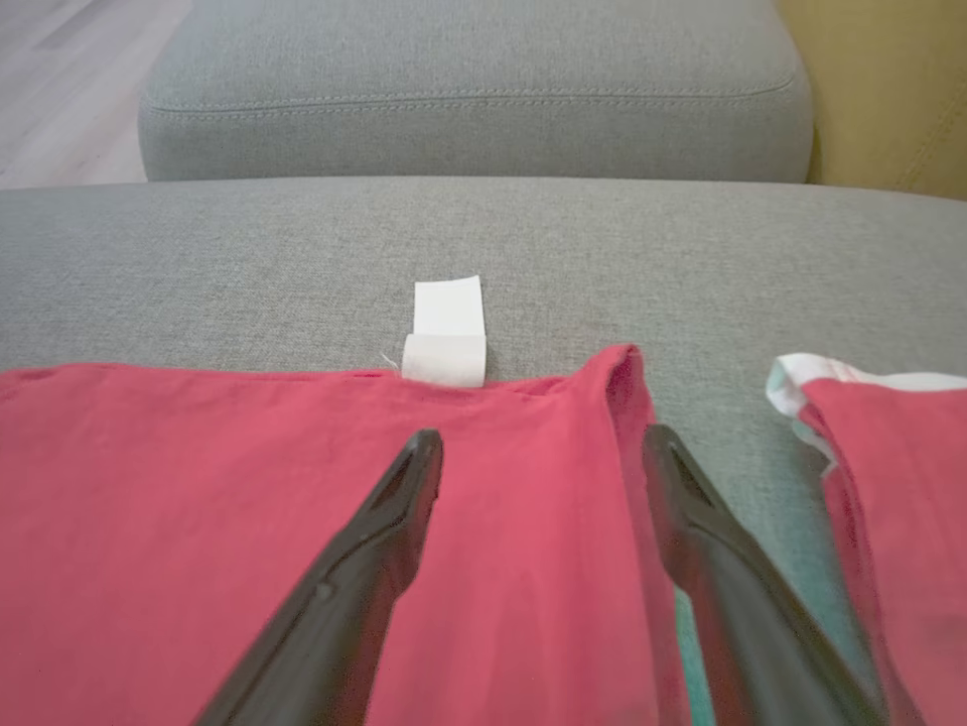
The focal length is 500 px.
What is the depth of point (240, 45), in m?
0.358
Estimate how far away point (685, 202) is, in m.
0.237
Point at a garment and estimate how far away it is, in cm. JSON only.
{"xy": [125, 497], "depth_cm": 13.4}
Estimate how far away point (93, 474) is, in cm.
13.7
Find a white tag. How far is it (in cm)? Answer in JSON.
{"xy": [442, 359], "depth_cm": 16.4}
